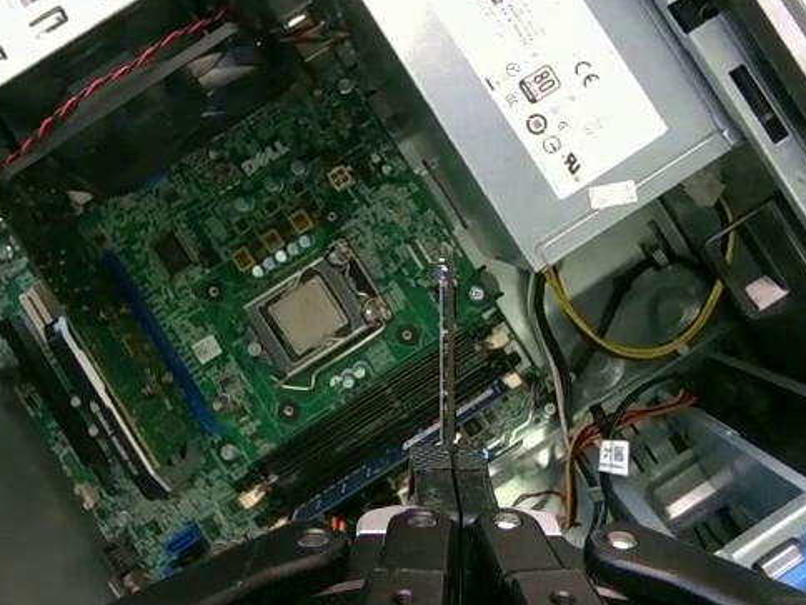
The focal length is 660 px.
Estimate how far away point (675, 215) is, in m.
0.36
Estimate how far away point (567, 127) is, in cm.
21.4
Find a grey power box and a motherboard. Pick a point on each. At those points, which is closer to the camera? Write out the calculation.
Grey power box: at (570, 112), depth ≈ 21.4 cm
Motherboard: at (215, 334), depth ≈ 35.2 cm
Depths: 21.4 < 35.2
Closer to the camera: grey power box
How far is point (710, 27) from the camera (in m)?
0.21
